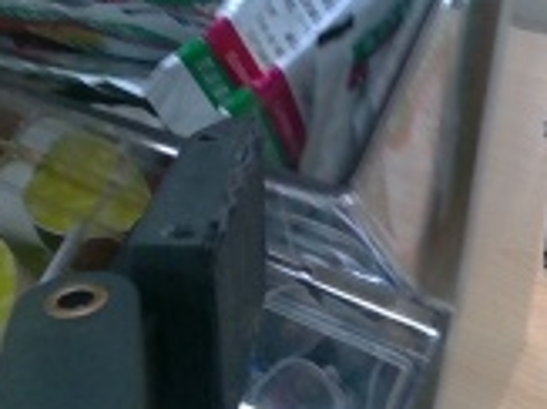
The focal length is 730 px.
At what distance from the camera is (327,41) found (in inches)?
5.56

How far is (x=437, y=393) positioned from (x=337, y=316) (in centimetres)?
3.7

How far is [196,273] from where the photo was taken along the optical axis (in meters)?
0.069

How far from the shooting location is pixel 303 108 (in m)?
0.147

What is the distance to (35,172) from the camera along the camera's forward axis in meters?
0.311

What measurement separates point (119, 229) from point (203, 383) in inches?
8.54

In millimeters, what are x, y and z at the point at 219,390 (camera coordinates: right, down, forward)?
(-5, 18, 76)

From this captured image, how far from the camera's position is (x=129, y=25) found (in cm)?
17.9

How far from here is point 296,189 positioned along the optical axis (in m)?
0.126

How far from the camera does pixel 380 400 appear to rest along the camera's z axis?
0.210 metres

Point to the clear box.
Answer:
[461, 199]

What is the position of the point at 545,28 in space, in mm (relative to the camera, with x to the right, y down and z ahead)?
(74, -48, 189)

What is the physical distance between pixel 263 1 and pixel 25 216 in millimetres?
181

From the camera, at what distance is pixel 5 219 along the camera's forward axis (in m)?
0.309

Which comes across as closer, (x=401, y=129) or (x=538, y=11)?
(x=401, y=129)

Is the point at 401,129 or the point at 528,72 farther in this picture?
the point at 528,72

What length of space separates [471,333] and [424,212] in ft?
0.205

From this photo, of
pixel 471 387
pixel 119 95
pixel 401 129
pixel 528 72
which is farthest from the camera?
pixel 471 387
